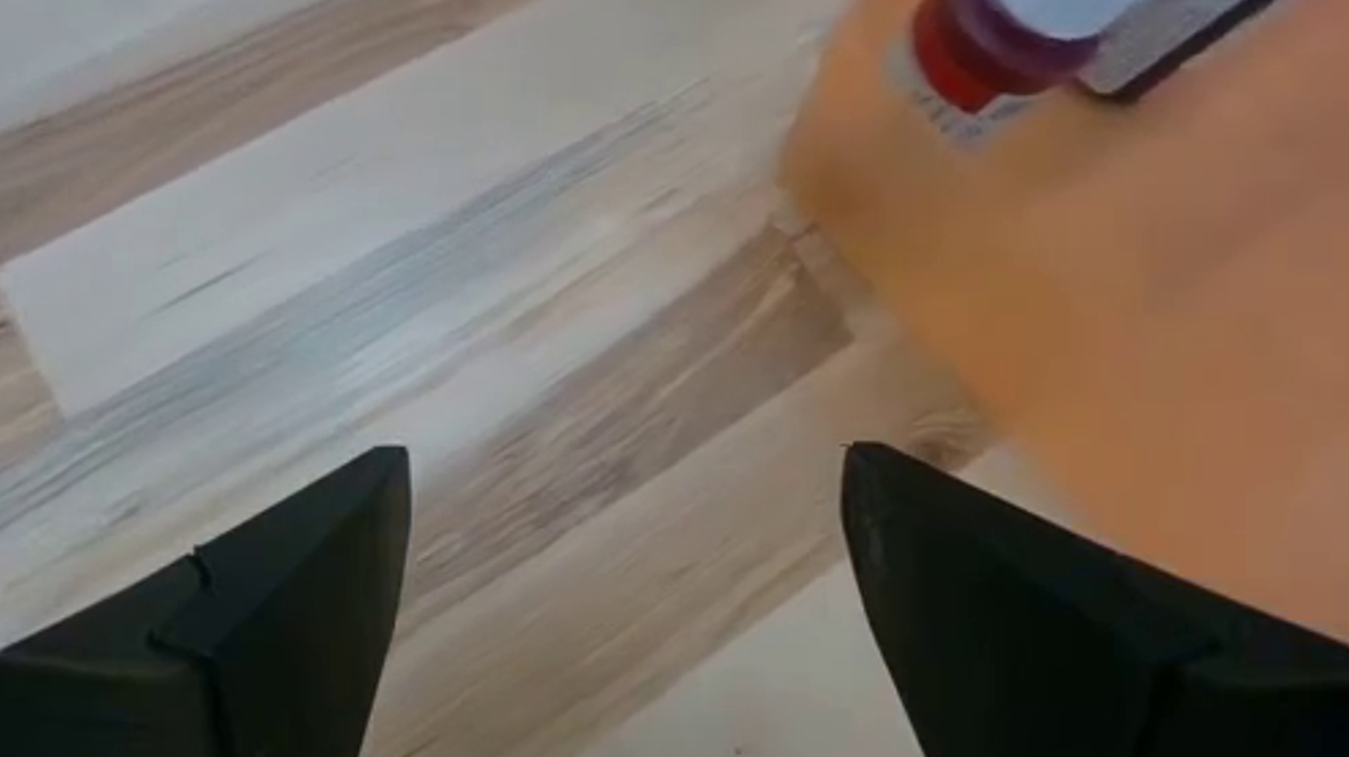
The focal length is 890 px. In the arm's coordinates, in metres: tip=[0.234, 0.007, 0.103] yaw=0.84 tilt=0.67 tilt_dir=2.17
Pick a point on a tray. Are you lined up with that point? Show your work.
Tray: pixel (1148, 273)
Where the gripper would land, going straight down: (512, 547)
Error right in the picture: about 0.186 m
Error up in the picture: about 0.078 m
Picture right, in the arm's axes = (cos(yaw), sin(yaw)) = (cos(0.84), sin(0.84)) = (0.667, 0.745)
Picture up, in the arm's axes = (-sin(yaw), cos(yaw)) = (-0.745, 0.667)
Move = error right * picture right + error up * picture up = 0.186 * (0.667, 0.745) + 0.078 * (-0.745, 0.667) = (0.066, 0.191) m
New position = tip + move = (0.234, 0.007) + (0.066, 0.191) = (0.300, 0.198) m
Length of the move = sqrt(0.066^2 + 0.191^2) = 0.202 m
Lined up (within 0.02 m)? 0.202 >= 0.02, so no
